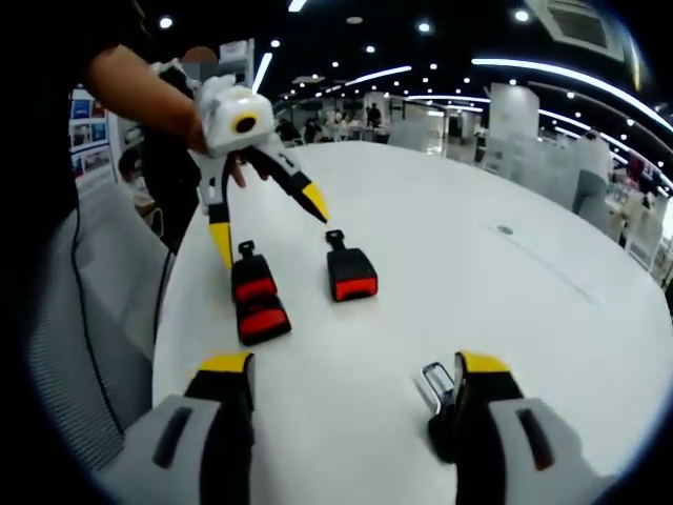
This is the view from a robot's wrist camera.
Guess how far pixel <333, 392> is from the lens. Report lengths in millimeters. about 154 millimeters
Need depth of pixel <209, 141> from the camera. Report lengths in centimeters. about 16.9 centimeters
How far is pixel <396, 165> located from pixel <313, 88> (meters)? about 5.668 meters
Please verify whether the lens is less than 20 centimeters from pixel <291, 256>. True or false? false
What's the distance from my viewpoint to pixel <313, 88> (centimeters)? about 458.6 centimeters
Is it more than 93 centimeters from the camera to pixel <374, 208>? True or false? false
